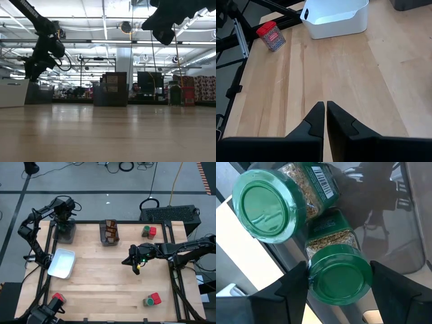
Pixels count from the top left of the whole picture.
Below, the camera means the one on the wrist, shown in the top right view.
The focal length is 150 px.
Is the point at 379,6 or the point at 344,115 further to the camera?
the point at 379,6

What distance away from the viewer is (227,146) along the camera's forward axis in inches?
1.32

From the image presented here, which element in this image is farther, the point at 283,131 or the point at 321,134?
the point at 283,131

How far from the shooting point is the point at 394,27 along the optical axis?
422mm

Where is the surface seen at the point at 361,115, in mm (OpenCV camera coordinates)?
(73, 69, 300)

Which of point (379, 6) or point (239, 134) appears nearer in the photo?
point (239, 134)

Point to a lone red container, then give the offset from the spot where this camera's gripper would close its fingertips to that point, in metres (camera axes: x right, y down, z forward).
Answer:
(270, 36), offset (-0.178, -0.169, 0.364)

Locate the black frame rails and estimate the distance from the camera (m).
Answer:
(247, 29), 0.576 m

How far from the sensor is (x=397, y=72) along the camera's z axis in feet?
1.106

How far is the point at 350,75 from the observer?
36.5cm

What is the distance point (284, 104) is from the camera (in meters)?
0.364

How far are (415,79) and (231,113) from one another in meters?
0.469

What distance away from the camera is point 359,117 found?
298 mm

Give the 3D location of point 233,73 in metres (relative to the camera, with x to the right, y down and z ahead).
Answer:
(-1.286, -0.112, 1.946)

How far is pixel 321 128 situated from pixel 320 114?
1.6cm

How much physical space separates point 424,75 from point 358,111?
0.156 meters

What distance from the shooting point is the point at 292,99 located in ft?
1.198

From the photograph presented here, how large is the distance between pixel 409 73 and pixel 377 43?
0.396 ft

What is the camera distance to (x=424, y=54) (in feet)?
1.133
